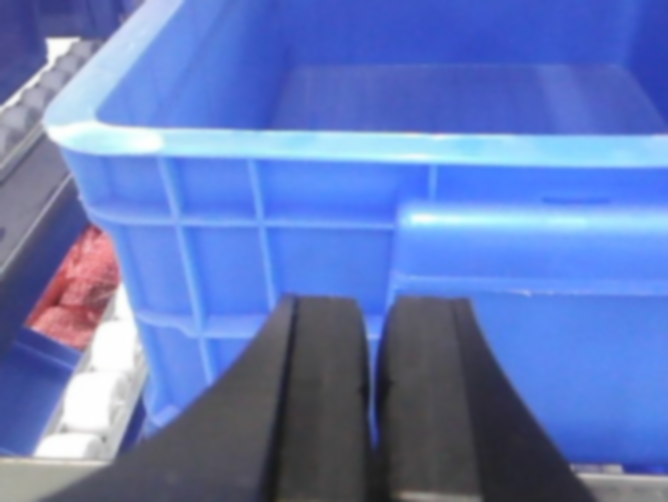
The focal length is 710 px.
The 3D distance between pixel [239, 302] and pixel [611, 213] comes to 12.7 centimetres.
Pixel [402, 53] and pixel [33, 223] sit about 32.9 centimetres from each other.
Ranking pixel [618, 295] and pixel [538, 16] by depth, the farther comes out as pixel [538, 16].
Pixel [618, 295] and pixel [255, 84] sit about 31.8 centimetres from each other.
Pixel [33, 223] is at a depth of 52.4 centimetres.
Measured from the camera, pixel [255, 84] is 48.9 centimetres away.
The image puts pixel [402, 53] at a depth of 61.8 centimetres.
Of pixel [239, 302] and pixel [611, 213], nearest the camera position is pixel [611, 213].
